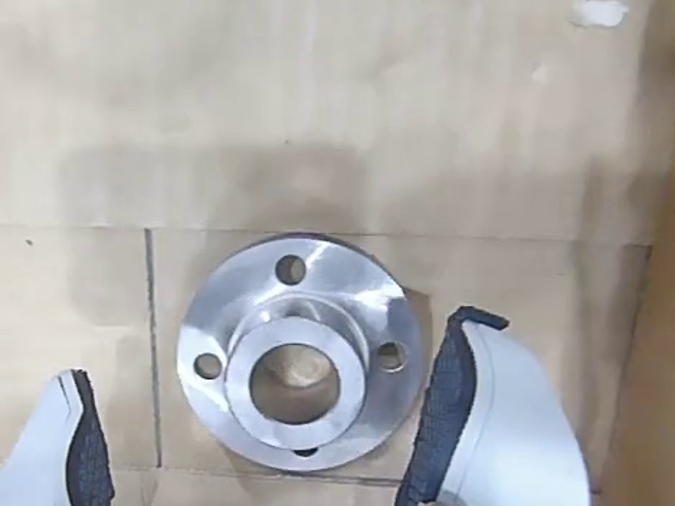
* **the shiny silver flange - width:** 6cm.
